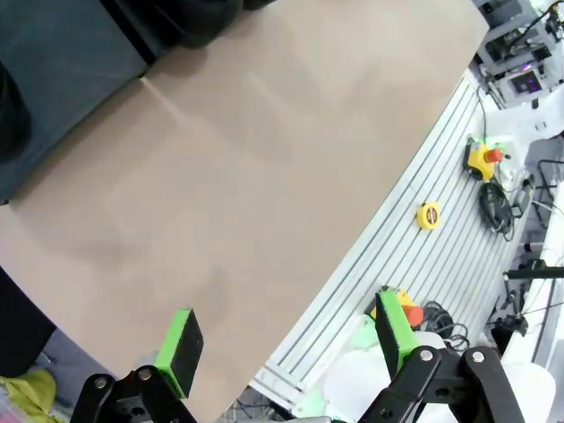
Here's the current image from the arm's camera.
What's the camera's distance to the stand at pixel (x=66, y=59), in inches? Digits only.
9.8
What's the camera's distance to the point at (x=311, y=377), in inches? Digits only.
22.0
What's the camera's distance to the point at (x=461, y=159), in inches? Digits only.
30.8
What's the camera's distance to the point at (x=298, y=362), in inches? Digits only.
21.8
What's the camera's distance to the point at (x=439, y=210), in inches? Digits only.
27.4
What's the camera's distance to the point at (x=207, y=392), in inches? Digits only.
14.0
